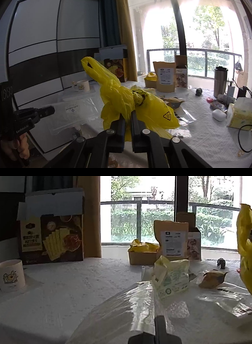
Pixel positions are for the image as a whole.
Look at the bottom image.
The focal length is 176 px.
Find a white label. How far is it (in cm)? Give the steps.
Position in the image: (171, 239)
Edges: (173, 256), (174, 231)
Size in pixels = √((174 - 173)² + (256 - 231)²) = 25 px
Real size ≈ 9.6 cm
Depth = focal length · real size / size in pixels = 176 · 9.6 / 25 = 67.6 cm
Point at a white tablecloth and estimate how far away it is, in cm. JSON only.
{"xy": [68, 291], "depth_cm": 45.5}
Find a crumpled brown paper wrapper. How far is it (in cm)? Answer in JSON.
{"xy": [212, 278], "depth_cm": 47.2}
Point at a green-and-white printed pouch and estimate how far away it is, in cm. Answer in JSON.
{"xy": [172, 277], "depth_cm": 43.0}
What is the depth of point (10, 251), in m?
0.683
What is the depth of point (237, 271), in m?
0.647
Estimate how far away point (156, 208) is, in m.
2.334
